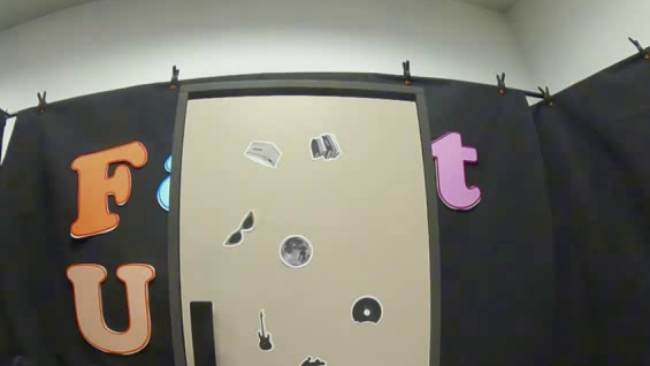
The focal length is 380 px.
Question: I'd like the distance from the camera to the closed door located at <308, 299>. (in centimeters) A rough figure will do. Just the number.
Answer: 49

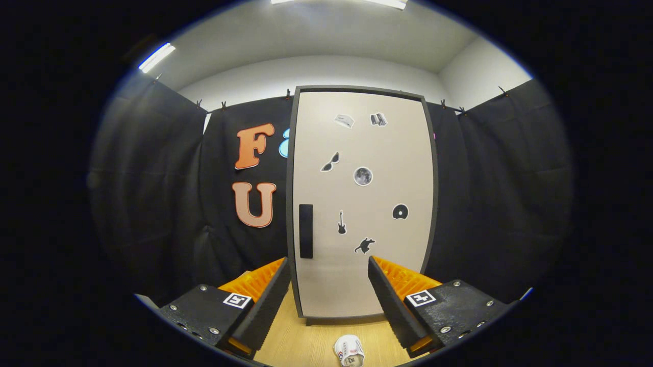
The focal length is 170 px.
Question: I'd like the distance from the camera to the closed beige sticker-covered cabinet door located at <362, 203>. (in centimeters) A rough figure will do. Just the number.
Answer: 36

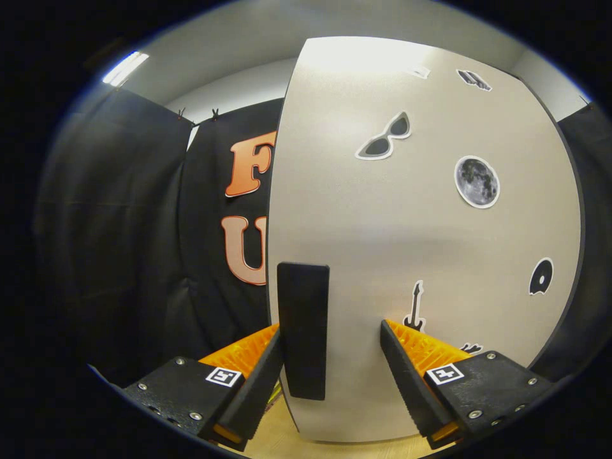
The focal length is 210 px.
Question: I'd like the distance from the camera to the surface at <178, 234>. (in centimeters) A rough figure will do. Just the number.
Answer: 92

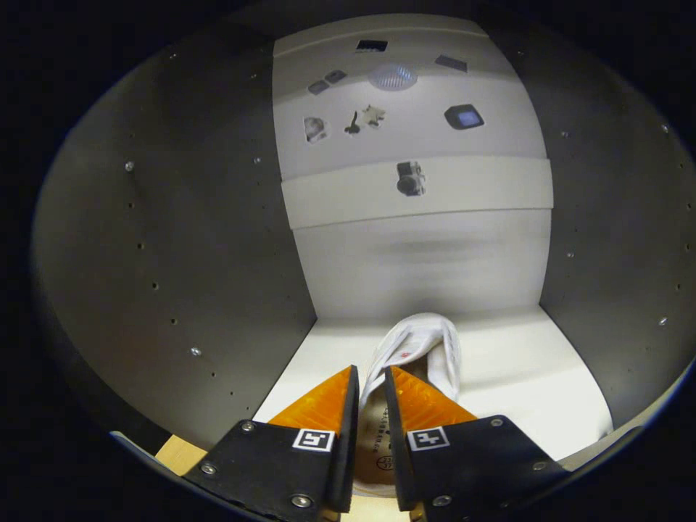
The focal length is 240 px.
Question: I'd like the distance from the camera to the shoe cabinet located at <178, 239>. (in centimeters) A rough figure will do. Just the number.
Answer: 15

